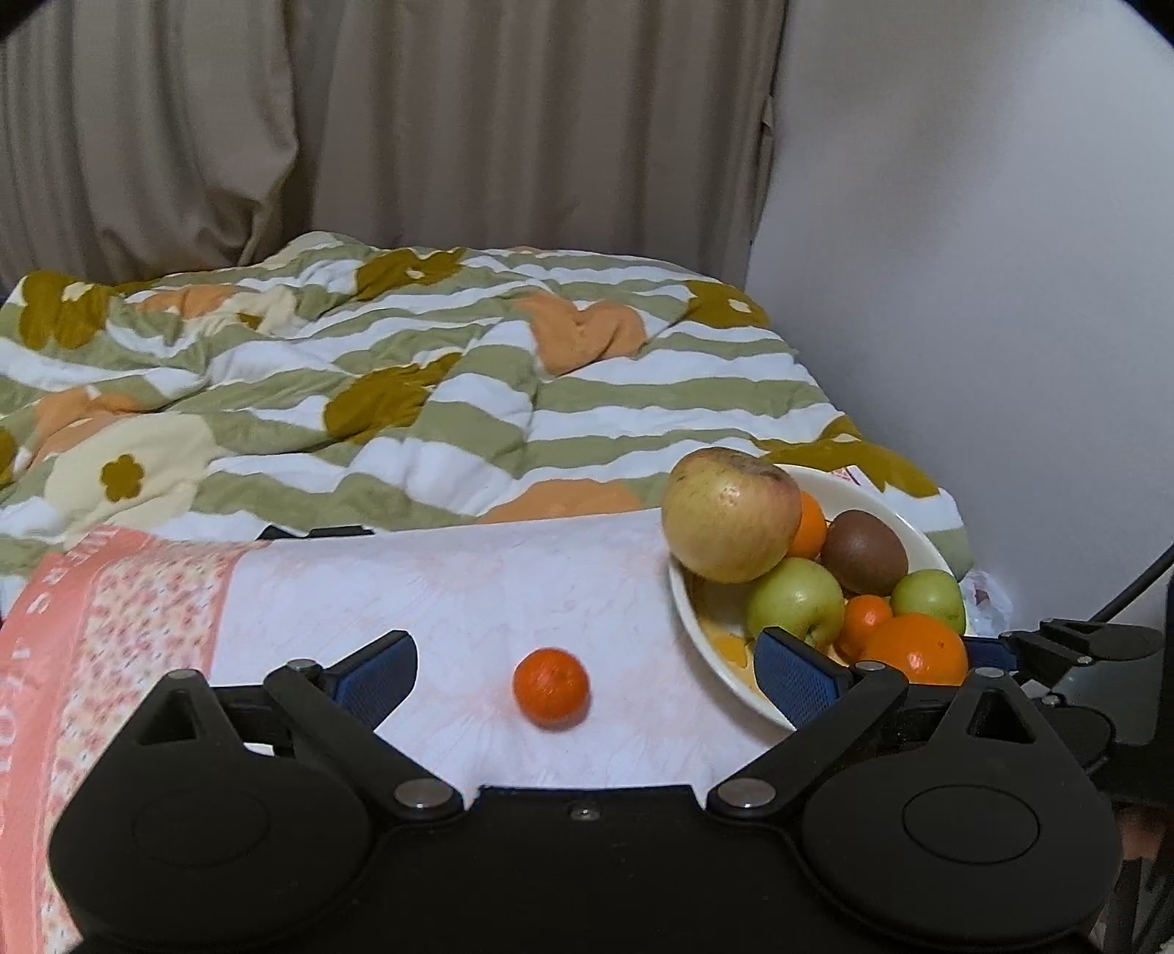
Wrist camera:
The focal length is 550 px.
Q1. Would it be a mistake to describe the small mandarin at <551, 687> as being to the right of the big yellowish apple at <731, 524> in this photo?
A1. yes

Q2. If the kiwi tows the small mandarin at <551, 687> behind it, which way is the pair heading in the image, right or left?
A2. right

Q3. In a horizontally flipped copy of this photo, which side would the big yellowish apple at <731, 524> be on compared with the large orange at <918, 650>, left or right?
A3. right

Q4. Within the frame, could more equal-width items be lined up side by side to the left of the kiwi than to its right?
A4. yes

